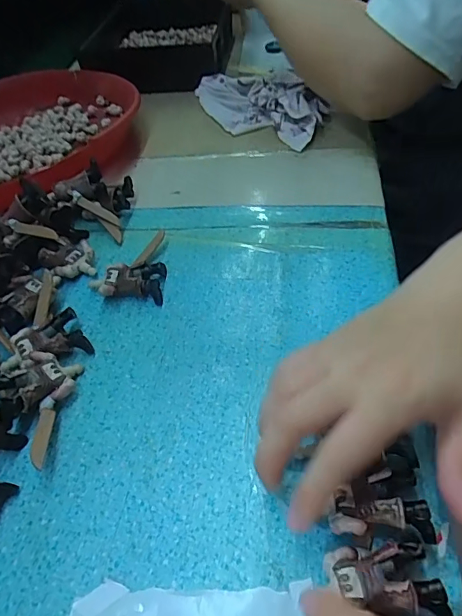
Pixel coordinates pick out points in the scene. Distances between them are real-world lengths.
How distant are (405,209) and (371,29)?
0.822ft

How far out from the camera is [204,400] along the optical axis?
290 millimetres

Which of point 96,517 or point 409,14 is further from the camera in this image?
point 409,14

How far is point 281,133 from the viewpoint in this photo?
499 mm

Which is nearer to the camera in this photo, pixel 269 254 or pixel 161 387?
pixel 161 387

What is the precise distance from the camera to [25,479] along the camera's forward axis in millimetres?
262

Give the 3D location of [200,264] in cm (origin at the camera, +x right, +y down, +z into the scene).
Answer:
(-2.5, -3.6, 37.6)

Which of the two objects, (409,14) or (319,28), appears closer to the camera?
(409,14)

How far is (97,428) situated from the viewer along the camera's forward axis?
281 mm

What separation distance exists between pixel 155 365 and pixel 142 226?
0.528ft

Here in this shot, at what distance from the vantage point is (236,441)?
26.8 centimetres

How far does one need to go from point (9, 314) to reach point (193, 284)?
136mm

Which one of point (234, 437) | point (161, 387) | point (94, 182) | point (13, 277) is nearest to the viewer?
point (234, 437)

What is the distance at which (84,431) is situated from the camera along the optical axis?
0.921 ft

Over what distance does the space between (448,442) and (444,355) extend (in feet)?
0.14

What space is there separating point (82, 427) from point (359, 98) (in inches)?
14.44

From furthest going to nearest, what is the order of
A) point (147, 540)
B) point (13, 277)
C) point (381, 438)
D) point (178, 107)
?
point (178, 107)
point (13, 277)
point (147, 540)
point (381, 438)

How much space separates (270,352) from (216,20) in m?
0.57

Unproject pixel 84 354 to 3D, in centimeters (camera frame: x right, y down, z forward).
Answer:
(-10.3, 3.3, 31.9)

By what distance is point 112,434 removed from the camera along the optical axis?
27.8 centimetres

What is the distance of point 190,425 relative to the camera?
27.8 cm

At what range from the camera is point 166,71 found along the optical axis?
0.56 metres

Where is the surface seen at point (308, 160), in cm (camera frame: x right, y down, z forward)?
(8.1, -15.3, 47.0)
